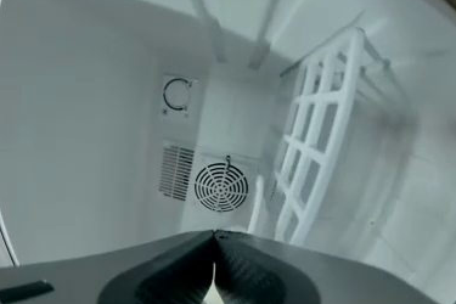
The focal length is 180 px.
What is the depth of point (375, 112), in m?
0.215
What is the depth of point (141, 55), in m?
0.194
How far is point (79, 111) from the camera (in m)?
0.135
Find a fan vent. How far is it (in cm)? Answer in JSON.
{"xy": [220, 186], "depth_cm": 26.4}
